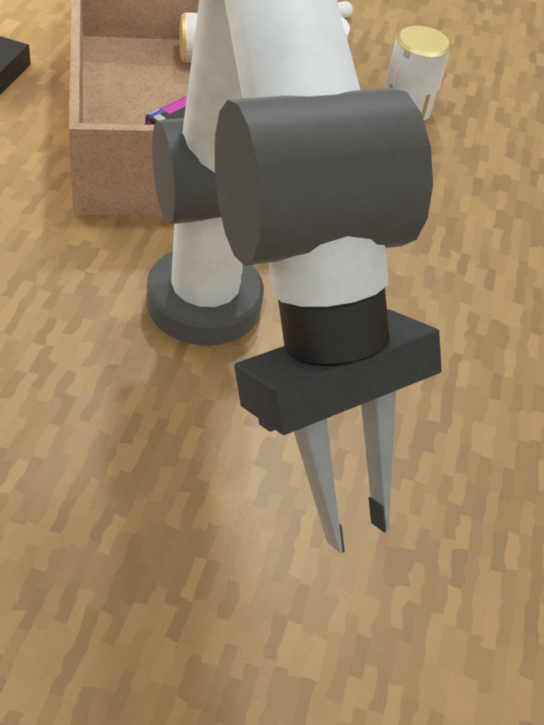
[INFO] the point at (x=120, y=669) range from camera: 75.9 centimetres
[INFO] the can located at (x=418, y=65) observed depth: 124.6 centimetres
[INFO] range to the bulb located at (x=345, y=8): 147.1 centimetres
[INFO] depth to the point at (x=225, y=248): 93.2 centimetres
